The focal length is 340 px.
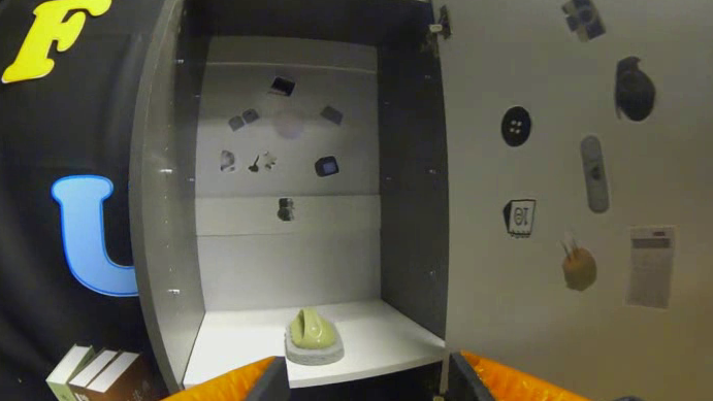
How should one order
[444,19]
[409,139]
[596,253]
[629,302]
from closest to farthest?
1. [629,302]
2. [596,253]
3. [444,19]
4. [409,139]

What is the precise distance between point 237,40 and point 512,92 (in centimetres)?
56.9

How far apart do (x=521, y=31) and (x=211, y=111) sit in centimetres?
55.2

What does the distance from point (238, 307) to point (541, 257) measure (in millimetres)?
544

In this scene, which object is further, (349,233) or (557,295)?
(349,233)

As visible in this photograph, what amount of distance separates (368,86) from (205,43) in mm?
357

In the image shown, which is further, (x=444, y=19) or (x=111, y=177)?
(x=111, y=177)

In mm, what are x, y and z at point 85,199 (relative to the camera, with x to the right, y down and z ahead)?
(-620, -5, 567)

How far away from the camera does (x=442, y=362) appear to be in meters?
0.400

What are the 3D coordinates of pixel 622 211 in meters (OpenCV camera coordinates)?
(0.198, 0.009, 0.187)

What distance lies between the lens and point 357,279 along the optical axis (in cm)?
65.8

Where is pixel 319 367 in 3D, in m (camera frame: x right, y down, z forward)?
(-0.049, 0.243, 0.373)

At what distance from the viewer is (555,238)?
25.0 centimetres

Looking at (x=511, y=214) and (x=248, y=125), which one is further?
(x=248, y=125)

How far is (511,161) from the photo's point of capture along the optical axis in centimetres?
30.0

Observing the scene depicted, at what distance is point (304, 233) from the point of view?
628 millimetres

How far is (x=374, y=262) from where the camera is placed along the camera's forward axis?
2.191 feet

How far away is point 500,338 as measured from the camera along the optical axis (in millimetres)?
304

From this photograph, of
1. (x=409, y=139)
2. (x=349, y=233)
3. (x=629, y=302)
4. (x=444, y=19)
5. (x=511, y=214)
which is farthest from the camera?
(x=349, y=233)

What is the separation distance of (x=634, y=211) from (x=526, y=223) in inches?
4.48

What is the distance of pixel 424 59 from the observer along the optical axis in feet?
1.542

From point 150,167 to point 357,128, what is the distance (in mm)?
445

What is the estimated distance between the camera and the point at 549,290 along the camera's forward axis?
0.252 meters
